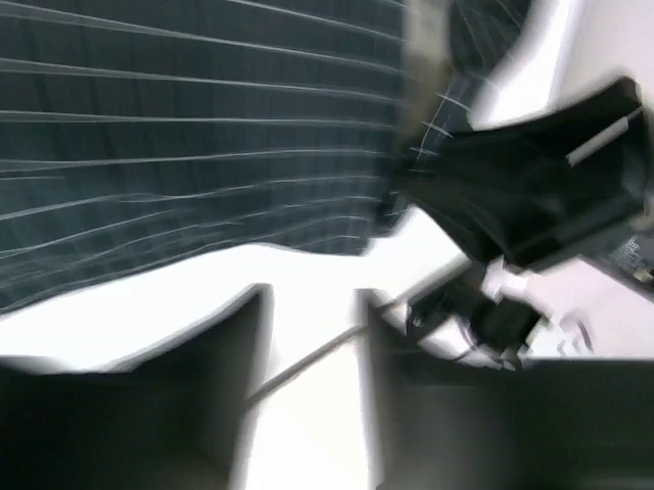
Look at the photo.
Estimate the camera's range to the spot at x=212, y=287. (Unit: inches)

I'd say 13.6 inches.

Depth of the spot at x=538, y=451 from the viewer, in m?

0.029 meters, roughly.

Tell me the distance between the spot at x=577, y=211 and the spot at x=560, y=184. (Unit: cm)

Roughly 1.6 centimeters.

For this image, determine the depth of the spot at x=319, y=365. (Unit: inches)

The spot at x=319, y=365 sits about 19.8 inches away.

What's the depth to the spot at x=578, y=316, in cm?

Estimated at 80.4 centimeters.

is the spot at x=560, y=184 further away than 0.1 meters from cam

Yes

